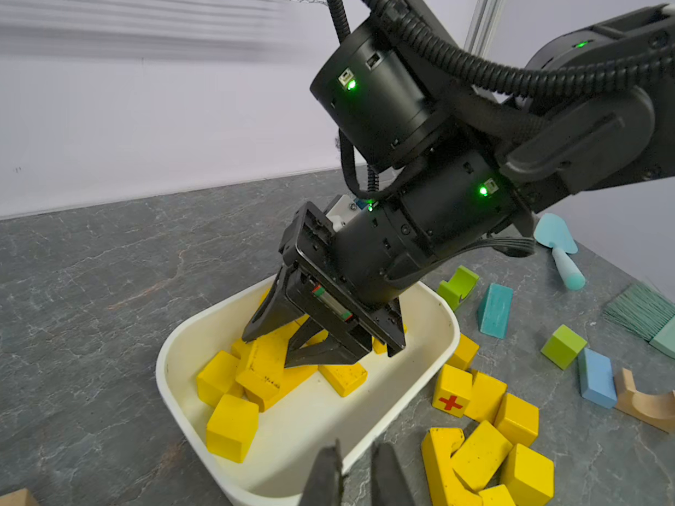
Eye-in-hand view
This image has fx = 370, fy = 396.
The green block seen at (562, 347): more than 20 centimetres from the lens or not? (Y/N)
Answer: Y
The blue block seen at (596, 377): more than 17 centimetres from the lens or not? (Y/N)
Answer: Y
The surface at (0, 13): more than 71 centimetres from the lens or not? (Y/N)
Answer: N
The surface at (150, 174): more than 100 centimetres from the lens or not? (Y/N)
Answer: N
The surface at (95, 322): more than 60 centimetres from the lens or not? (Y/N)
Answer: N
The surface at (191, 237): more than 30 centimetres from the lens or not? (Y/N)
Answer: Y
